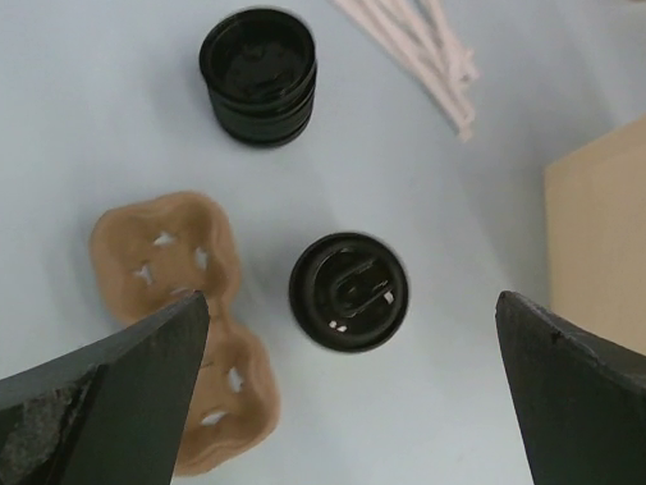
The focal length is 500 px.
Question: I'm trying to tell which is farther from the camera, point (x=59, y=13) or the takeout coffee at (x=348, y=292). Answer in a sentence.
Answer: Seen from the camera, of point (x=59, y=13) and the takeout coffee at (x=348, y=292) the further one is point (x=59, y=13).

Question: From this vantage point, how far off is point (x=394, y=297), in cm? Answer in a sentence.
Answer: Point (x=394, y=297) appears at a camera distance of 35.9 cm.

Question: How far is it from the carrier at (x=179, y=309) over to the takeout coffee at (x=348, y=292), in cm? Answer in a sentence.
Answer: The straight-line distance between the carrier at (x=179, y=309) and the takeout coffee at (x=348, y=292) is 22.8 cm.

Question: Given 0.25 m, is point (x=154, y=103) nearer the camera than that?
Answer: no

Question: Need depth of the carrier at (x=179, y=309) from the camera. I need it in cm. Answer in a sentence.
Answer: Measured from the camera, the carrier at (x=179, y=309) is 13.3 cm away.

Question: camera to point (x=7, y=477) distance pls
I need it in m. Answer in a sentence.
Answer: The camera is separated from point (x=7, y=477) by 0.068 m.

